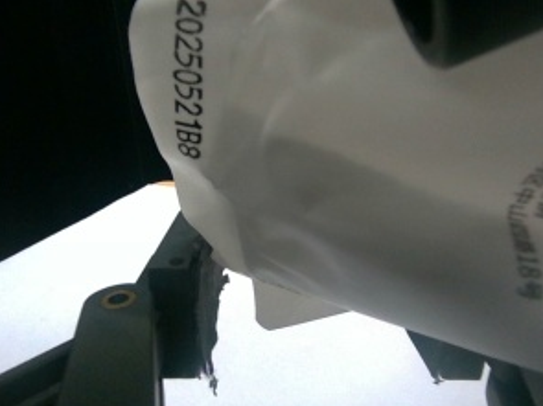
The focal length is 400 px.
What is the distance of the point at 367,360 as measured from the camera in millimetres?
250

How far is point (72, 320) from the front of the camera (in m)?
0.297

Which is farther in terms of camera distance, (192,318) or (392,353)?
(392,353)

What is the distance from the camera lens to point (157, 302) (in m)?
0.077

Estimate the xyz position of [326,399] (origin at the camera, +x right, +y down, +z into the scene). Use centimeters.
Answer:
(3.1, 11.1, 22.5)

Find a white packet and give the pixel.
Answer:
[435, 195]

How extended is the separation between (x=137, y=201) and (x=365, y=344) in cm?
35.0

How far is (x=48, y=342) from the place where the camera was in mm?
276

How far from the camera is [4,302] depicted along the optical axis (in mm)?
321

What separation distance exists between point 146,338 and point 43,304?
0.308 metres

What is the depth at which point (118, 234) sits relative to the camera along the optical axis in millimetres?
427

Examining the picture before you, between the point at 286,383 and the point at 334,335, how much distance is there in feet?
0.170

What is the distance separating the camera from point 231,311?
29.9 cm

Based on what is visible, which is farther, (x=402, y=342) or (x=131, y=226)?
(x=131, y=226)

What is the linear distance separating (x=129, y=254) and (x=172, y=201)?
13.0cm

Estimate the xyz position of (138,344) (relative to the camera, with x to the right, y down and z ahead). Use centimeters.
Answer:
(-2.1, 2.2, 6.2)

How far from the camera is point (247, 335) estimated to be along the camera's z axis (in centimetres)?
27.5

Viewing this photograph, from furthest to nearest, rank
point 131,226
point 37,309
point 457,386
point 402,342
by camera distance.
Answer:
point 131,226
point 37,309
point 402,342
point 457,386
